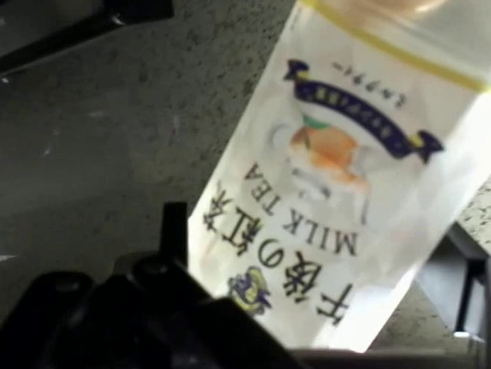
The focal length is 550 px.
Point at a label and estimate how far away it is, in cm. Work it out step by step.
Pixel: (373, 137)
Opposite edges: (232, 136), (440, 239)
Apparent size = √((440 − 232)² + (239 − 136)²) = 232 px
Physical size ≈ 5.7 cm
Depth = focal length × physical size / apparent size = 550 × 5.7 / 232 = 13.5 cm
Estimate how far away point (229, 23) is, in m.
0.413
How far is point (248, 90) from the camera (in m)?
0.413
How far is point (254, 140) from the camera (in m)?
0.140
